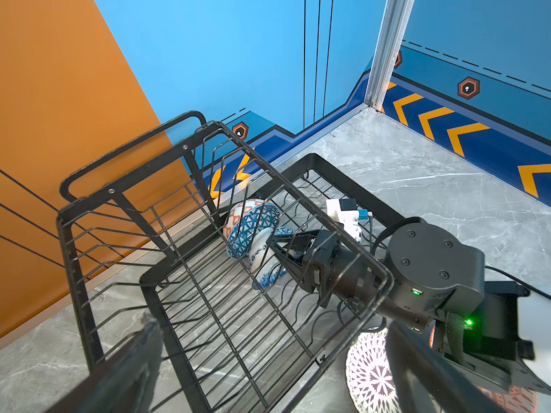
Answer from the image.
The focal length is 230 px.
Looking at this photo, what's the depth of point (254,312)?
~0.409 metres.
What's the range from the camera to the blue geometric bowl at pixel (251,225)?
~0.387 metres.
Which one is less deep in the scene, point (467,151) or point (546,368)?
Point (546,368).
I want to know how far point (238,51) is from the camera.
~0.399 metres.
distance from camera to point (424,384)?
~0.078 metres.
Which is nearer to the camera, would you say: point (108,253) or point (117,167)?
Point (117,167).
